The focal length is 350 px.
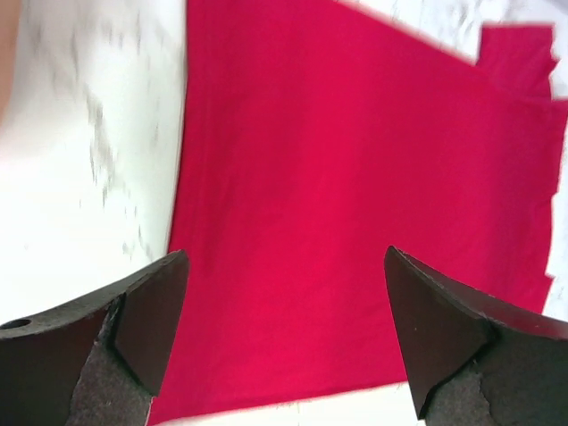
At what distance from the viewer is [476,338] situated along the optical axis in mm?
75

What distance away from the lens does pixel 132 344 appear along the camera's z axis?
0.10 meters

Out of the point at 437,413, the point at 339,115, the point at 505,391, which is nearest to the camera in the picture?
the point at 505,391

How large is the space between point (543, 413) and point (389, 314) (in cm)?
40.4

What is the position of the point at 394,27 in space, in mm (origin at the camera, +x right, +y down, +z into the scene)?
(129, -218, 406)

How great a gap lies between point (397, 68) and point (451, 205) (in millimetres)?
196

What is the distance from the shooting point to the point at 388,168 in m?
0.42

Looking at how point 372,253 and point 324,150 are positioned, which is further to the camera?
point 372,253

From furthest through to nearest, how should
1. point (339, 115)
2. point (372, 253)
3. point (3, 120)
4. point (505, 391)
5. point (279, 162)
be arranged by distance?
point (372, 253), point (339, 115), point (279, 162), point (3, 120), point (505, 391)

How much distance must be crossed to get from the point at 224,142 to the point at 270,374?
0.25 meters

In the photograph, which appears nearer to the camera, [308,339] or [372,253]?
[308,339]

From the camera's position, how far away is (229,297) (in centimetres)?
34.7

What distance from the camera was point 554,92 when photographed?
1.817 feet

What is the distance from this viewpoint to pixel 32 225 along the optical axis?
27.3 centimetres

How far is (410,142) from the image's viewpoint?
430mm

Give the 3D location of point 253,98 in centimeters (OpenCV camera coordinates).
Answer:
(-3.0, -11.1, 34.0)

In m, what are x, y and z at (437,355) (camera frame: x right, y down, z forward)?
(0.043, 0.040, 0.096)

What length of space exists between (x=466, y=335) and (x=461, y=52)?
48.8 cm

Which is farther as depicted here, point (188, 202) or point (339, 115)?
point (339, 115)

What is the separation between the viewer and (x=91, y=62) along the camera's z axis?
0.28 m

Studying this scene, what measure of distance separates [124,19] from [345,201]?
27.1 centimetres

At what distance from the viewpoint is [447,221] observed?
471 mm

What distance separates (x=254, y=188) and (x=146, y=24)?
0.17m
